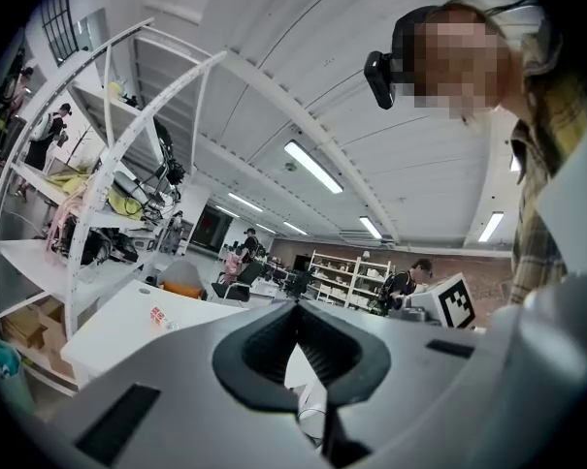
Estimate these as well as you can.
[request] Not the pixel distance, the real one: how far is the point at (x=184, y=243) from the point at (x=202, y=145)? Round it.
[reply] That's roughly 360 cm.
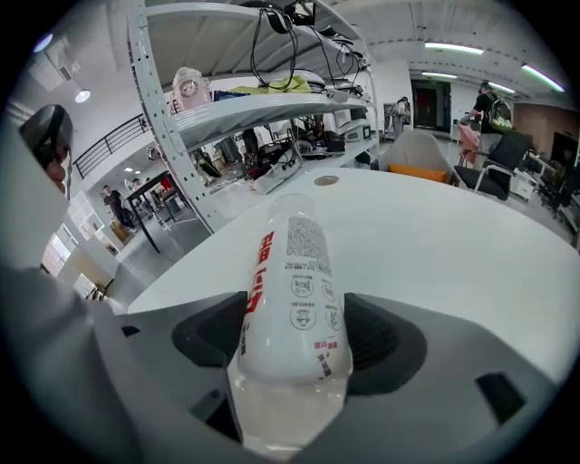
[request] Not the pixel distance, the real one: how far is the point at (x=364, y=197) from the point at (x=178, y=223)? Round it.
[reply] That's roughly 243 cm.
